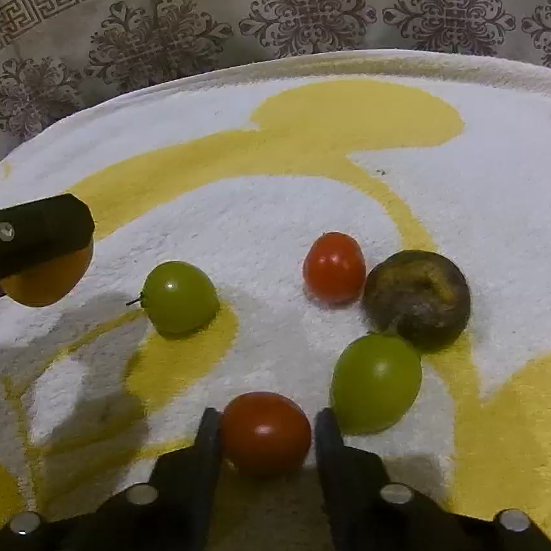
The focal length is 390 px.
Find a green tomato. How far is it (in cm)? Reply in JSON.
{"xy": [376, 384], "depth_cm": 11.1}
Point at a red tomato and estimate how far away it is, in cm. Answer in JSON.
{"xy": [267, 432], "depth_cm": 11.1}
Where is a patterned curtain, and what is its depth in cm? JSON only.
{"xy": [302, 6], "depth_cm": 31.0}
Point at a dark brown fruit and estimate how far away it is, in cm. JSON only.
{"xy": [418, 300], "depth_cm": 12.5}
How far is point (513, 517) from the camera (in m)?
0.064
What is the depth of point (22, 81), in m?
0.375
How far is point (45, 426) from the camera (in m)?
0.149
